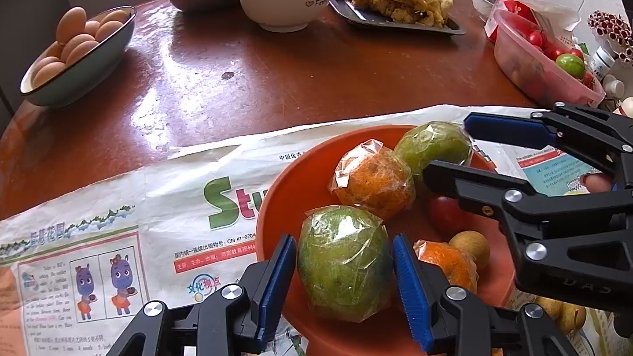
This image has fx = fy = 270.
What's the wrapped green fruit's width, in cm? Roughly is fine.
roughly 4 cm
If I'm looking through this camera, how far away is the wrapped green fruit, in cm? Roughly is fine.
roughly 10 cm
